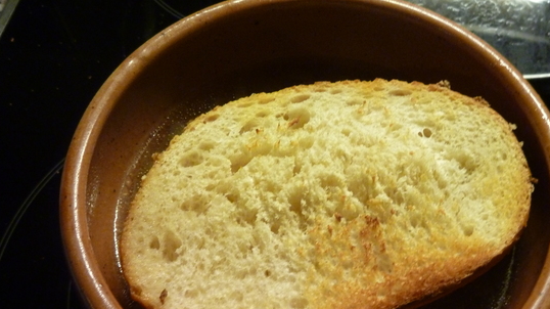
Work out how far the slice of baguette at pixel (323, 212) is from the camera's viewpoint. About 242 mm
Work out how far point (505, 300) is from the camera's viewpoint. About 245 mm
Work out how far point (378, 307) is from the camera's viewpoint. About 228 mm
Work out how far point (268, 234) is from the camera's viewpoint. About 240 mm
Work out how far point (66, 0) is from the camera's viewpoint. About 320 mm
